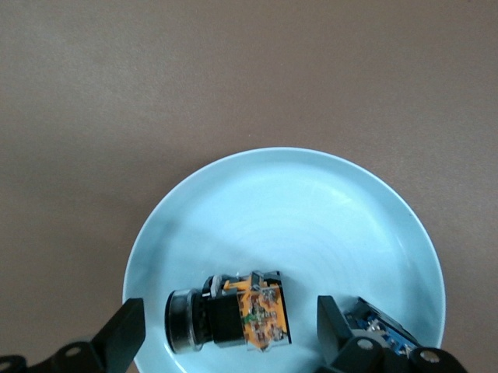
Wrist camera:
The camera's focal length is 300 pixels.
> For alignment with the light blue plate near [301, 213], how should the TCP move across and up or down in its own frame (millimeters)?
Right 41 millimeters, then up 46 millimeters
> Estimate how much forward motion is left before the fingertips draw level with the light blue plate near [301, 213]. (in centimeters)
2.4 centimeters
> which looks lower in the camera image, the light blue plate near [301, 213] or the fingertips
The fingertips
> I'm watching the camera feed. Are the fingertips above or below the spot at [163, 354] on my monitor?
Above
